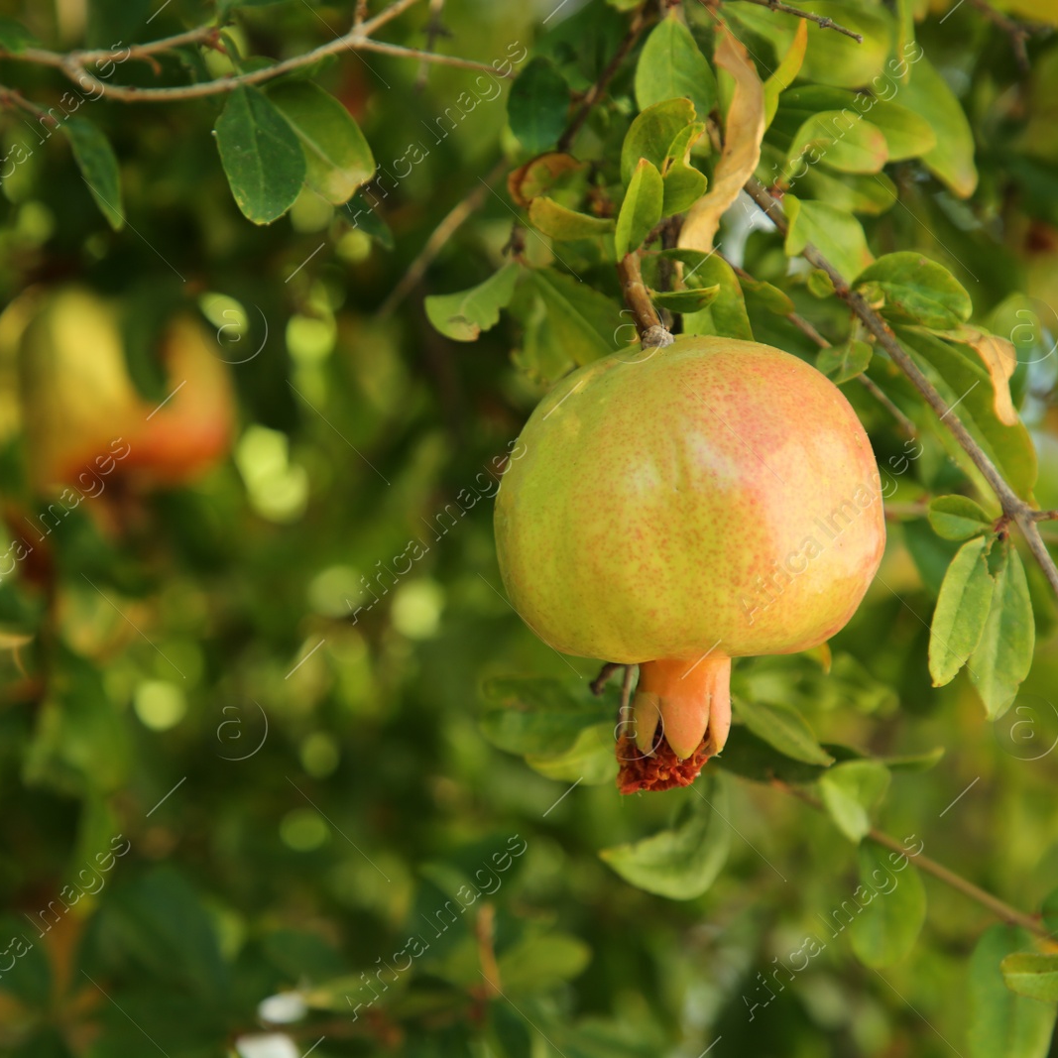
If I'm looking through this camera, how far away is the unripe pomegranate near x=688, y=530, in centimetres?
It's about 34.5 centimetres away.
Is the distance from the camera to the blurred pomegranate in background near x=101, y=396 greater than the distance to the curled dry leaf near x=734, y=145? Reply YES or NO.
YES.
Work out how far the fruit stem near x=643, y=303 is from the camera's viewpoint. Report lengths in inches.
Close to 14.8 inches.
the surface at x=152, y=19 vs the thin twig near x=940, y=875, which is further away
Probably the surface at x=152, y=19.
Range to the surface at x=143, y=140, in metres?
That's 0.645 metres.
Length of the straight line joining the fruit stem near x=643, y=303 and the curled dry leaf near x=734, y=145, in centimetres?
approx 4.3 centimetres
